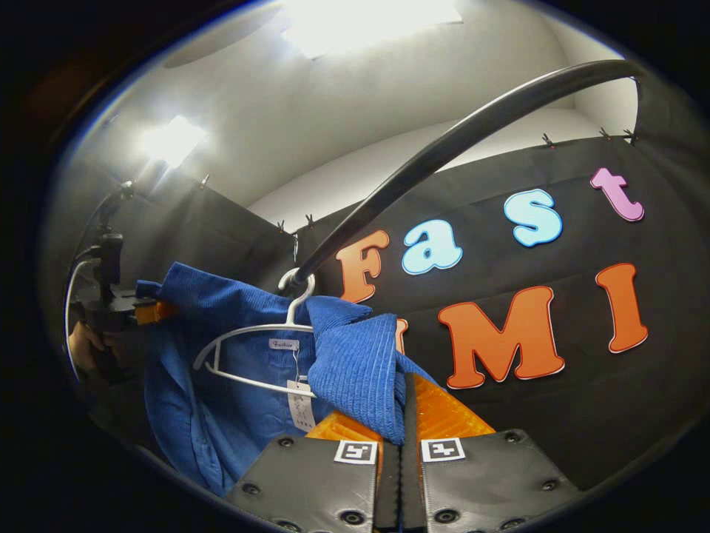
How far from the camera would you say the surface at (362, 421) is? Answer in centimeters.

Roughly 8.3 cm

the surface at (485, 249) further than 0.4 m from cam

Yes

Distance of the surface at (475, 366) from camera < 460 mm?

No

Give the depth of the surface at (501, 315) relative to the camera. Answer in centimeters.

Roughly 62.0 cm

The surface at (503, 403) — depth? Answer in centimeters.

Roughly 51.1 cm

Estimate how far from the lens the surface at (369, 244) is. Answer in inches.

Roughly 42.8 in

